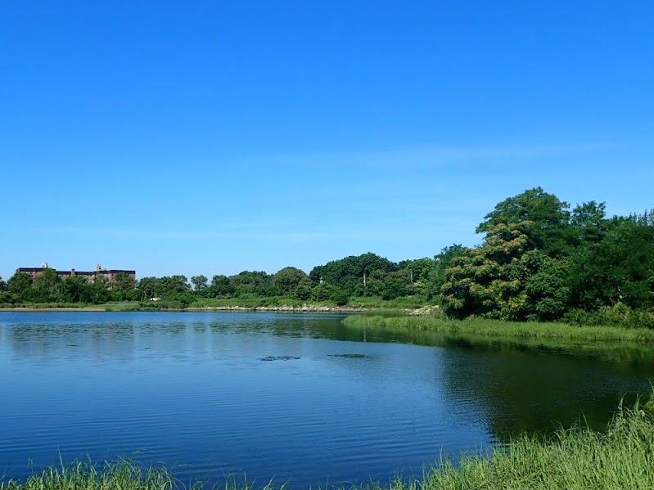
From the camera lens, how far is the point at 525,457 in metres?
10.3

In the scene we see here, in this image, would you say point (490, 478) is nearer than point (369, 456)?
Yes

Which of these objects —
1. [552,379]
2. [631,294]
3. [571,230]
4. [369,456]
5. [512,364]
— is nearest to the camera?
[369,456]

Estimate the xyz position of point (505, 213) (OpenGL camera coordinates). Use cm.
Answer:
(1839, 326, -6201)

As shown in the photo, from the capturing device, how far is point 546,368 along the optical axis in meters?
29.8

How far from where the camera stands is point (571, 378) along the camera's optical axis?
86.6 ft

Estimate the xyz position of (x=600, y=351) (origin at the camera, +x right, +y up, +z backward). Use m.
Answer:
(16.47, -6.45, -36.30)

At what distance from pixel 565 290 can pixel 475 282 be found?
923cm

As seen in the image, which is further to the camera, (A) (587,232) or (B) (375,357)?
(A) (587,232)

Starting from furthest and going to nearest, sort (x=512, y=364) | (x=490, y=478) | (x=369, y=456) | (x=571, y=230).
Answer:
(x=571, y=230), (x=512, y=364), (x=369, y=456), (x=490, y=478)

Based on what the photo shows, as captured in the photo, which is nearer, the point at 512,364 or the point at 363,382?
the point at 363,382

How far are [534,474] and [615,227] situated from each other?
50203mm

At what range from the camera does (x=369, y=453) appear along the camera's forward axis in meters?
14.5

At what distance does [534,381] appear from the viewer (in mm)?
25891

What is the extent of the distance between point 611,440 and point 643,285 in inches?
1366

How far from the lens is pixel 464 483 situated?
906 cm

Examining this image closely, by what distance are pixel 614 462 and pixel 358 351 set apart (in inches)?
1221

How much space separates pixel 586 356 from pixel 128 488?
31170mm

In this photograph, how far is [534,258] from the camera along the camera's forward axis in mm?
53603

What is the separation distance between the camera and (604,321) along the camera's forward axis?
45141 mm

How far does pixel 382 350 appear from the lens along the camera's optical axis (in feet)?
133

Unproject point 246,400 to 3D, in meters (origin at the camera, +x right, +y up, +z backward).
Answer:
(-2.96, -5.74, -21.55)

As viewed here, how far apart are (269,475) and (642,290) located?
125ft
